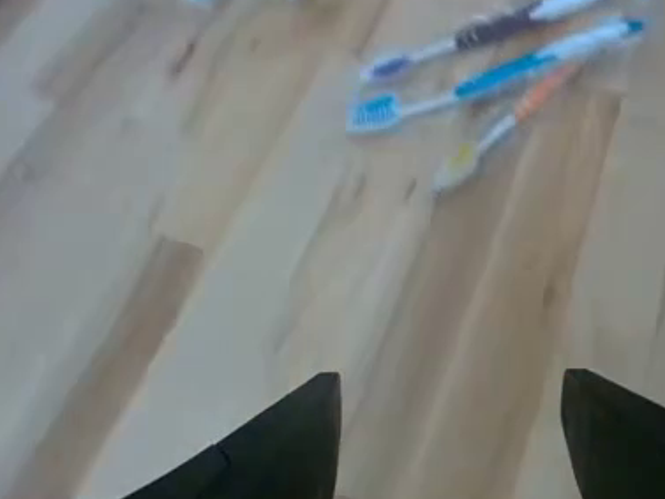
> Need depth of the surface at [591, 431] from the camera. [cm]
The surface at [591, 431] sits about 8.5 cm away.
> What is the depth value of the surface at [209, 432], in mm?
The camera is 257 mm from the surface at [209, 432].
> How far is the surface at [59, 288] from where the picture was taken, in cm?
30.0 cm from the camera.
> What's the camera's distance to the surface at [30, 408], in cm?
Depth: 27.2 cm.
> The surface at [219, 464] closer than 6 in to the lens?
yes
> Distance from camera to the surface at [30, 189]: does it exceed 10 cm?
yes
